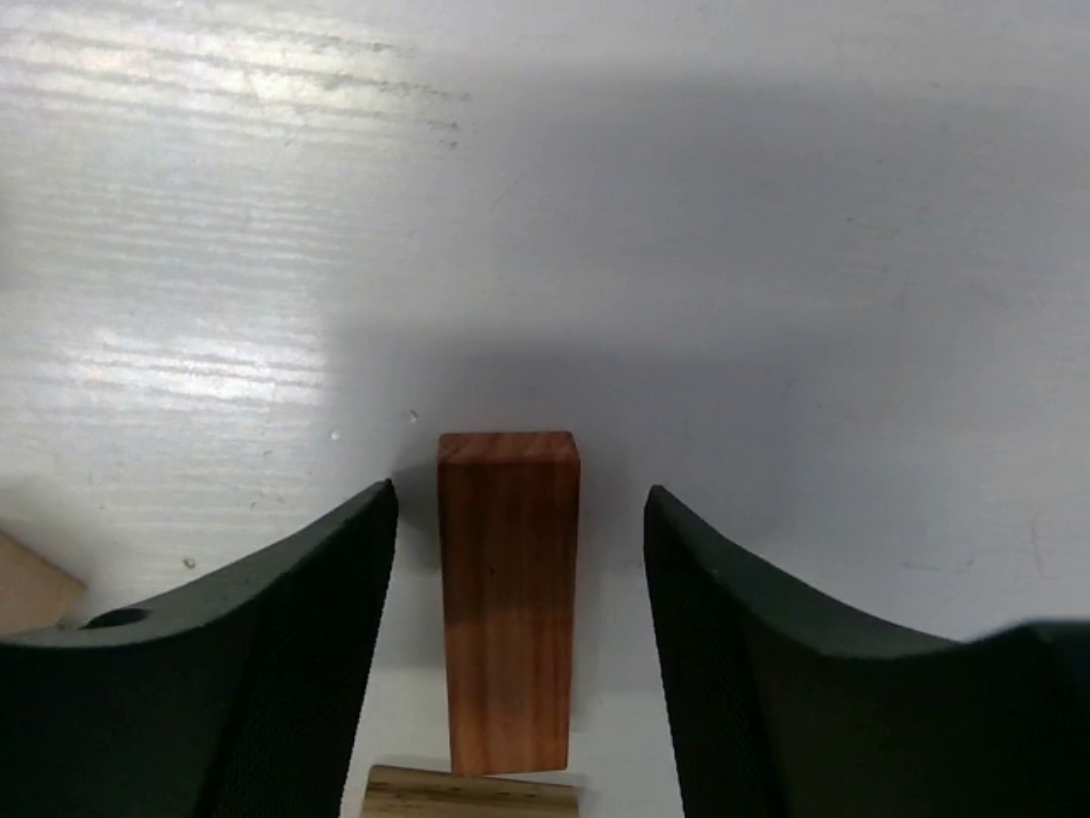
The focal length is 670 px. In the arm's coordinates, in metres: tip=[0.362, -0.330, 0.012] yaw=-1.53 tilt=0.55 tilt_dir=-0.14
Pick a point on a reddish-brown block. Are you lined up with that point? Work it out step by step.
Reddish-brown block: at (508, 595)
Spot straight below the gripper: (516, 492)
Gap right in the image ≈ -0.003 m
Gap up in the image ≈ -0.019 m
Image right, in the arm's axes = (cos(yaw), sin(yaw)) = (cos(-1.53), sin(-1.53)) = (0.041, -0.999)
Image up, in the arm's axes = (-sin(yaw), cos(yaw)) = (0.999, 0.041)
Move = gap right × image right + gap up × image up = -0.003 × (0.041, -0.999) + (-0.019) × (0.999, 0.041) = (-0.019, 0.002) m
New position = tip + move = (0.362, -0.330) + (-0.019, 0.002) = (0.343, -0.328) m
Distance to move = √((-0.019)² + 0.002²) = 0.019 m
Lined up (within 0.02 m)? 0.019 < 0.02, so yes
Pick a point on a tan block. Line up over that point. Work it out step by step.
Tan block: at (469, 793)
Spot straight below the gripper: (516, 492)
Gap right in the image ≈ -0.014 m
Gap up in the image ≈ -0.092 m
Image right, in the arm's axes = (cos(yaw), sin(yaw)) = (cos(-1.53), sin(-1.53)) = (0.041, -0.999)
Image up, in the arm's axes = (-sin(yaw), cos(yaw)) = (0.999, 0.041)
Move = gap right × image right + gap up × image up = -0.014 × (0.041, -0.999) + (-0.092) × (0.999, 0.041) = (-0.092, 0.010) m
New position = tip + move = (0.362, -0.330) + (-0.092, 0.010) = (0.270, -0.320) m
Distance to move = √((-0.092)² + 0.010²) = 0.093 m
Lined up already (within 0.02 m)? 0.093 ≥ 0.02, so no
